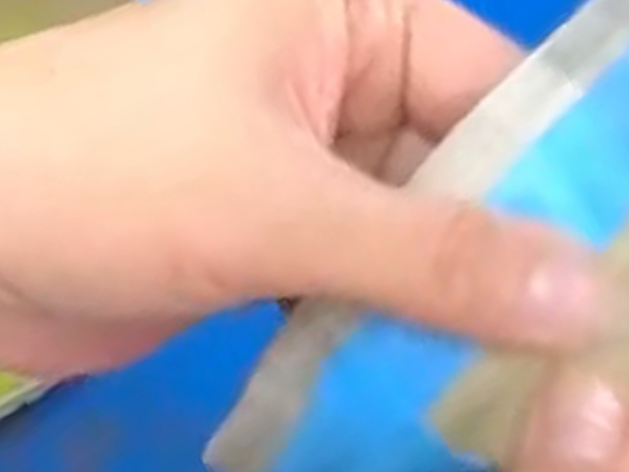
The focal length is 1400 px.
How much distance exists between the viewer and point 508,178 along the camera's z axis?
24.6 cm

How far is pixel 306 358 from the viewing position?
0.263m

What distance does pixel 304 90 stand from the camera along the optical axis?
0.246 meters

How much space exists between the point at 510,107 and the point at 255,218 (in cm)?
5.5

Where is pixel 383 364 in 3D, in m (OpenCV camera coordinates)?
(0.013, 0.023, 0.256)

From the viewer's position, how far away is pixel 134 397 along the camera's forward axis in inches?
20.60

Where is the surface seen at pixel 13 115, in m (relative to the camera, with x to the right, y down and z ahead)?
(-0.049, -0.019, 0.226)

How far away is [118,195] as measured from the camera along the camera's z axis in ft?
0.725

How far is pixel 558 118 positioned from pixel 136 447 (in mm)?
301

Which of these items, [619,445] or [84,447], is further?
[84,447]

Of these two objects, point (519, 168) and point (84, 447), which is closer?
point (519, 168)

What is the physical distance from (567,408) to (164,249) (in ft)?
0.239

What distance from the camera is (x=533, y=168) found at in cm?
24.7

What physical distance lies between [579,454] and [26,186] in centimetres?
10.1

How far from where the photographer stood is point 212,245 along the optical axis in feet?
0.739

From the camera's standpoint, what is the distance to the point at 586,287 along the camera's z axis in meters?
0.236

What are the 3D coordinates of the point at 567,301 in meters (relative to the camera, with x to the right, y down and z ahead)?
(0.042, 0.011, 0.235)

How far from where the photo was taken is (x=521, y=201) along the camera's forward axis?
0.246 m

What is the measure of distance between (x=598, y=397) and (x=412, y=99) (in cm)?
6.4
